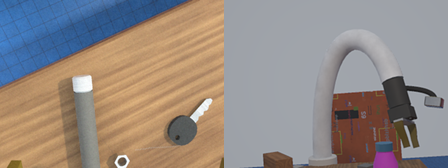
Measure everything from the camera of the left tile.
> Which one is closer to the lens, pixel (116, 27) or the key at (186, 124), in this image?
key at (186, 124)
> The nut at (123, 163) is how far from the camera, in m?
0.175
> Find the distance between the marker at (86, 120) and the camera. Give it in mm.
153
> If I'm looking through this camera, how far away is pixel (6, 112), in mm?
152
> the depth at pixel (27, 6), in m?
0.952
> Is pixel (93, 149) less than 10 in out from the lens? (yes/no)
Yes
